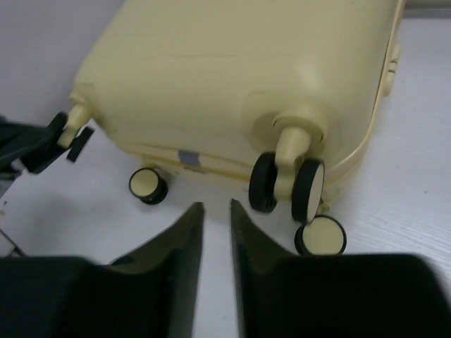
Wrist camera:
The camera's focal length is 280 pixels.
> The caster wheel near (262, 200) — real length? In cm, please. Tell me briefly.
Measured along its longest side, the caster wheel near (262, 200) is about 4.6 centimetres.
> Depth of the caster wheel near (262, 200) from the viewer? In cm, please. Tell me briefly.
From the lens, the caster wheel near (262, 200) is about 21.2 centimetres away.
